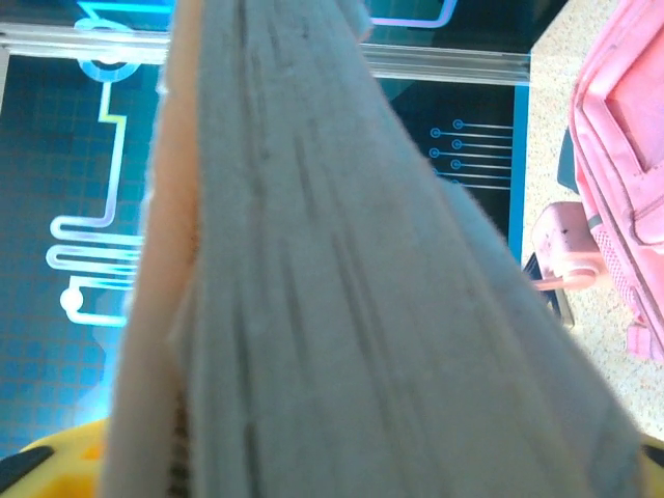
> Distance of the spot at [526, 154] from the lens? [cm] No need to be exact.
63 cm
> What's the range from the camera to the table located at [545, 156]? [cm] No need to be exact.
57 cm
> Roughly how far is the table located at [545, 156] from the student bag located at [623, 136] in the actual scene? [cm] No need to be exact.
31 cm
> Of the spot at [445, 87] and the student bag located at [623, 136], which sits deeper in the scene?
the spot at [445, 87]
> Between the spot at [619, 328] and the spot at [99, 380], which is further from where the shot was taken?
the spot at [99, 380]
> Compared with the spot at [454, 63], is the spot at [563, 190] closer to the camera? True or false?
true
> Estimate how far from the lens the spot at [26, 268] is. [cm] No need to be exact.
73 cm
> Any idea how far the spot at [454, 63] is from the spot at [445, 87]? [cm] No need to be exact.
4 cm
